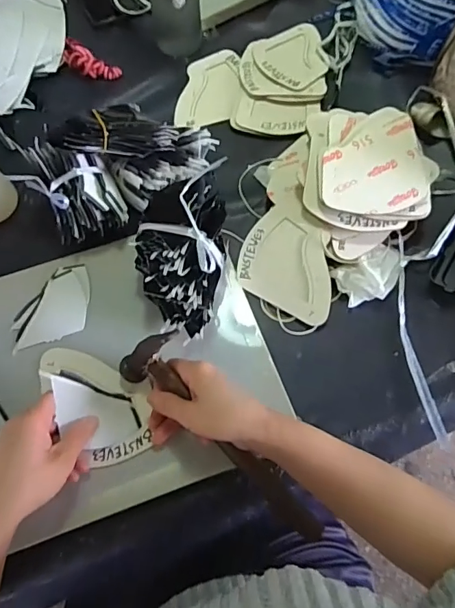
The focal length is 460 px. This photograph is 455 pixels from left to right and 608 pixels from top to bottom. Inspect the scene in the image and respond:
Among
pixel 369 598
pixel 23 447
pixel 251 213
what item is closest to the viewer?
pixel 369 598

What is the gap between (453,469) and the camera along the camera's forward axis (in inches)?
44.91

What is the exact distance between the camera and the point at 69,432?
42.7cm

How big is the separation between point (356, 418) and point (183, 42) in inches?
22.31

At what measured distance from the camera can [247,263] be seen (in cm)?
54.6

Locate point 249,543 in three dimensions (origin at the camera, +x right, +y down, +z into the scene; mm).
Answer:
(26, 289, 559)

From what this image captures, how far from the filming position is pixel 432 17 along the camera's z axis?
0.571m

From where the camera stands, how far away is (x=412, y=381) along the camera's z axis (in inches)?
19.48

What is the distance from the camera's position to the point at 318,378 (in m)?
0.506

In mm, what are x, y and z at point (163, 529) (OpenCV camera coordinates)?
(-64, 224, 461)

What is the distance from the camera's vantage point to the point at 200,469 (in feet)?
1.462

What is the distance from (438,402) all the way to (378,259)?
0.172 meters

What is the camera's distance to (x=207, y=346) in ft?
1.631

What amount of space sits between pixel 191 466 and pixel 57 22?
668mm

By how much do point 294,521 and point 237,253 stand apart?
29.4 centimetres

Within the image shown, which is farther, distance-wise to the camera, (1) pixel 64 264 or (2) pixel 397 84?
(2) pixel 397 84

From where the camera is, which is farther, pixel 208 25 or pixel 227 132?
pixel 208 25

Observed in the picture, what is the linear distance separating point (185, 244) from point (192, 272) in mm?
31

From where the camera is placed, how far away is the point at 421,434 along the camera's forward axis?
1.600ft

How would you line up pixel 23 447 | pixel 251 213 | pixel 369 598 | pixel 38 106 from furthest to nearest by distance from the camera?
pixel 38 106 → pixel 251 213 → pixel 23 447 → pixel 369 598

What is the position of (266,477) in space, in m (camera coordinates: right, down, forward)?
(0.037, 0.164, 0.437)

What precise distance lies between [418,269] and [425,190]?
0.089 metres

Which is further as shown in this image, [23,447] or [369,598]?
[23,447]
